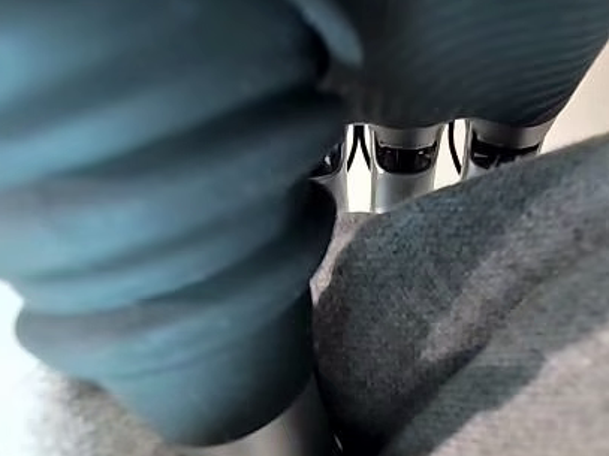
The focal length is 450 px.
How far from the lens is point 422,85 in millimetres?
75

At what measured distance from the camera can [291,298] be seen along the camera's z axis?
2.43 inches

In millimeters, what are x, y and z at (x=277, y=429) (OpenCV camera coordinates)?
(-4, 31, 66)

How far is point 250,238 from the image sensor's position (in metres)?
0.057

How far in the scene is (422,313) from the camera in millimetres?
69

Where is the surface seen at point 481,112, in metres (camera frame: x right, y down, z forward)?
(0.033, -0.021, 0.086)

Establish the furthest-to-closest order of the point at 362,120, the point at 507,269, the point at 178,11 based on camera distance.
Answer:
the point at 362,120, the point at 507,269, the point at 178,11

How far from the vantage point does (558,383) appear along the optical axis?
0.054 m

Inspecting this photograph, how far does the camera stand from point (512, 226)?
0.067m

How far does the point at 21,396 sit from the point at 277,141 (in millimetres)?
55

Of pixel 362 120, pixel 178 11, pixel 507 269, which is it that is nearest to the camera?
pixel 178 11

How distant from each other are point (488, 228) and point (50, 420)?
71mm

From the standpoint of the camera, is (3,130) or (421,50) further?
(421,50)

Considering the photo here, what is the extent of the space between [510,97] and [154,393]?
3.00 inches

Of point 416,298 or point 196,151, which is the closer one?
point 196,151

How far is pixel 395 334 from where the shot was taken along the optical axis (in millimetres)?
71

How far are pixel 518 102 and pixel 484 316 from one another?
4.2cm

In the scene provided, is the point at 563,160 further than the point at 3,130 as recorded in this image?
Yes

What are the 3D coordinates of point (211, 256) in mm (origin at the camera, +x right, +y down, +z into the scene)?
(-11, 4, 54)

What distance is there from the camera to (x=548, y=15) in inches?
2.67

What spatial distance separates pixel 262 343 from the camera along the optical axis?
2.44 inches

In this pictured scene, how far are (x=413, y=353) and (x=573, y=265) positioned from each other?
0.088ft

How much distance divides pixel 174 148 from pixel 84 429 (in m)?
0.044
